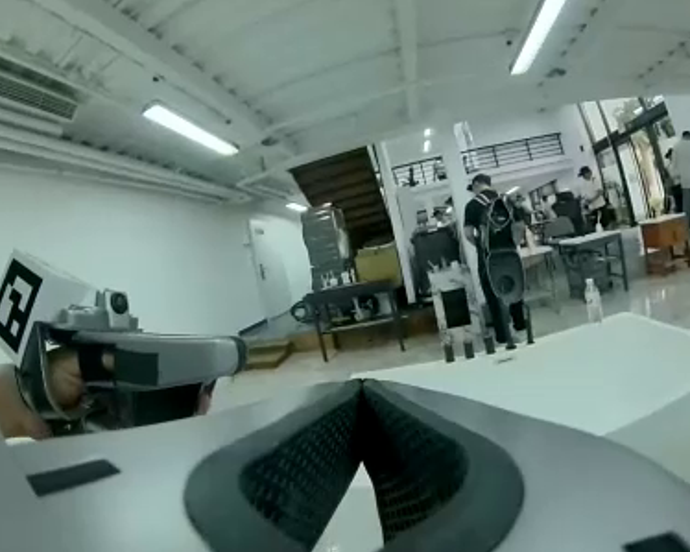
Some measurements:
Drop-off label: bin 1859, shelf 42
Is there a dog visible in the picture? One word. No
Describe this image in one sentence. A wide-angle view over a gripper's closed fingers at a white table, with another gripper-like device held at left and people and workbenches in a large bright room behind.
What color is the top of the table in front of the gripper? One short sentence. The table top is white.
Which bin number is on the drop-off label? Bin 1859
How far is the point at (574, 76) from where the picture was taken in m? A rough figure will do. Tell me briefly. The point at (574, 76) sits about 2.4 m away.
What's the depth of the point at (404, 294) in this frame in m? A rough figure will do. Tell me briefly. That's 3.8 m.
